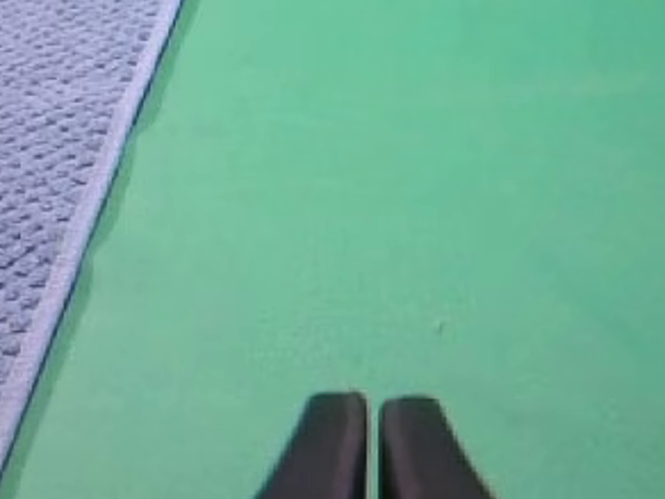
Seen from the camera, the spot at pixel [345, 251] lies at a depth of 13.2 in.
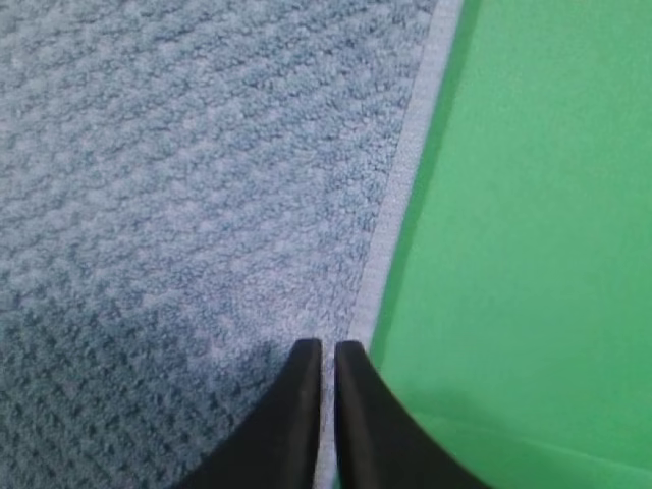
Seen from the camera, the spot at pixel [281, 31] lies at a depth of 5.9 in.
